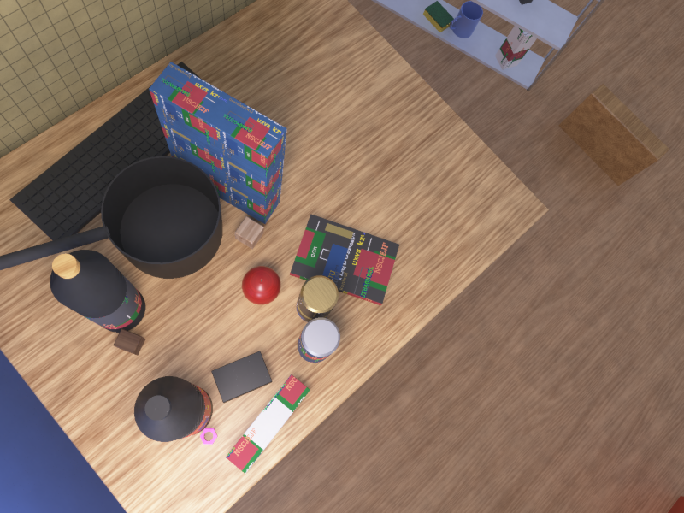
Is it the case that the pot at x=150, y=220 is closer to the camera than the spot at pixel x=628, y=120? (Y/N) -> Y
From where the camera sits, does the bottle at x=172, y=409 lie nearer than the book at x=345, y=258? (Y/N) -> Y
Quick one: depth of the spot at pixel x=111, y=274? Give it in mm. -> Roughly 803 millimetres from the viewpoint.
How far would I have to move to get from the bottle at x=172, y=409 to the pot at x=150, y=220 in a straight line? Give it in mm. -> They're about 469 millimetres apart.
